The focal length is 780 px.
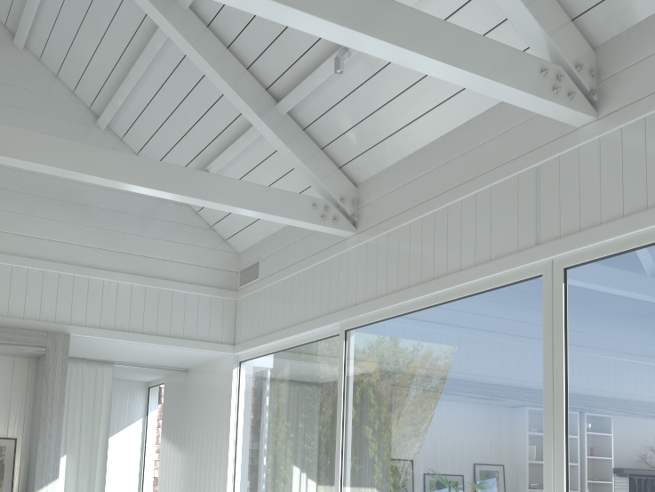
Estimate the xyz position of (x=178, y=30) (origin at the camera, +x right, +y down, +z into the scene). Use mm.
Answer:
(-1048, -1485, 5772)

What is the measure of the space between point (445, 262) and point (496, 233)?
0.48m

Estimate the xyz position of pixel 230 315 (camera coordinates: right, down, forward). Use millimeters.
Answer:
(-987, 702, 7955)

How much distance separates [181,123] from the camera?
23.1 ft

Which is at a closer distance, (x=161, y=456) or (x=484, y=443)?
(x=484, y=443)

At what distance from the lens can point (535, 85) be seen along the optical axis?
13.2 ft

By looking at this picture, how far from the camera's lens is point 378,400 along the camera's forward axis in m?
5.52

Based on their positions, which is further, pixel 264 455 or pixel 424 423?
pixel 264 455

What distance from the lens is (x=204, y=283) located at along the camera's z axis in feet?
25.9

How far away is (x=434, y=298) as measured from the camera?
5153 mm

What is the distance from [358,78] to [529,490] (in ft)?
9.52

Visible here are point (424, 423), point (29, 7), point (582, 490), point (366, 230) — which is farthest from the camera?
point (29, 7)

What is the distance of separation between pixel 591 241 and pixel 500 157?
962 mm

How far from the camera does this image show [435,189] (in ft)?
17.5

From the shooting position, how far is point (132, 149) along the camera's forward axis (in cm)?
784

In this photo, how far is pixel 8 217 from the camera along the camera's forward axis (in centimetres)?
709

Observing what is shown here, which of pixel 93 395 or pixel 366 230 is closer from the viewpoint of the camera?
pixel 366 230

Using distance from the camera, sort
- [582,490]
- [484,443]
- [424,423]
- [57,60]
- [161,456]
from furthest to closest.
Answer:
[161,456]
[57,60]
[424,423]
[484,443]
[582,490]

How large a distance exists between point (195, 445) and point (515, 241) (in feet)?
16.6

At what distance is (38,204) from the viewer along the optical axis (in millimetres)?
7253

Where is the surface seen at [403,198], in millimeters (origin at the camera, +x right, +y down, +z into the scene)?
(538, -323, 5653)

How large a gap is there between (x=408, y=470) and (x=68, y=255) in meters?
3.93

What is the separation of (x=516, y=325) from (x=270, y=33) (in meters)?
2.66
